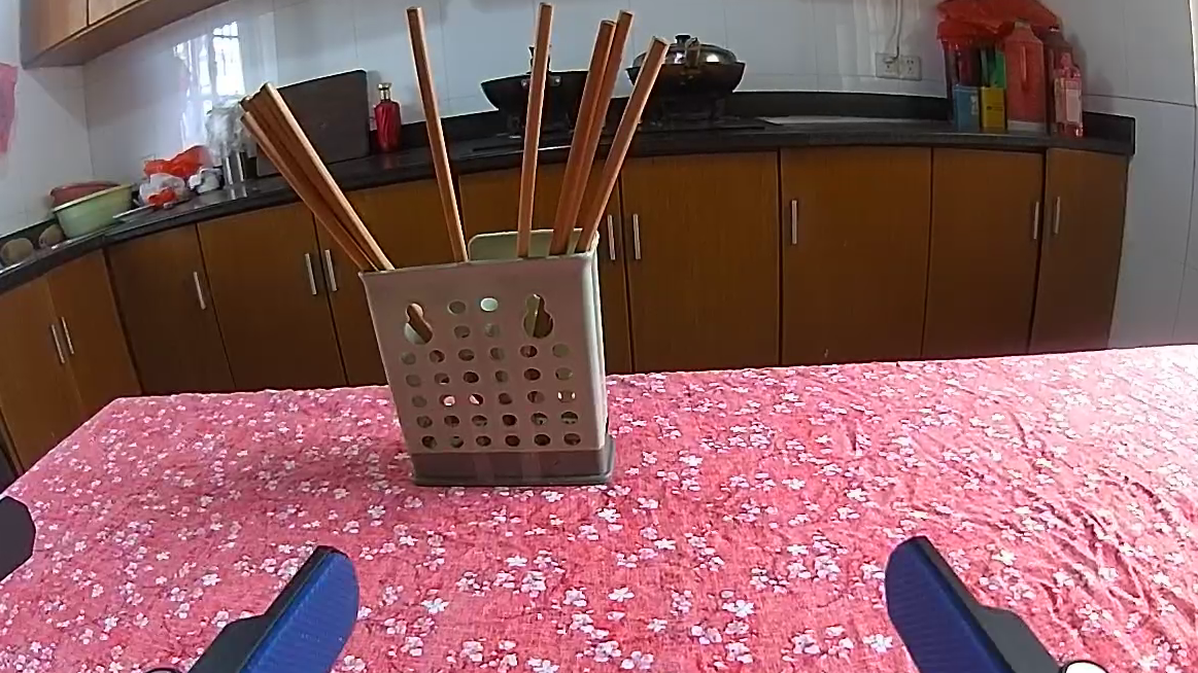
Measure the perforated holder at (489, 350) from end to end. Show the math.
True size ≈ 15.3 cm
Opposite edges: (476, 236), (498, 484)
Size in the image = √((498 - 476)² + (484 - 236)²) = 249 px
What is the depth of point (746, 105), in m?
1.847
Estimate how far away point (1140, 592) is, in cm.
22.7
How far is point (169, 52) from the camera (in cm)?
166.4
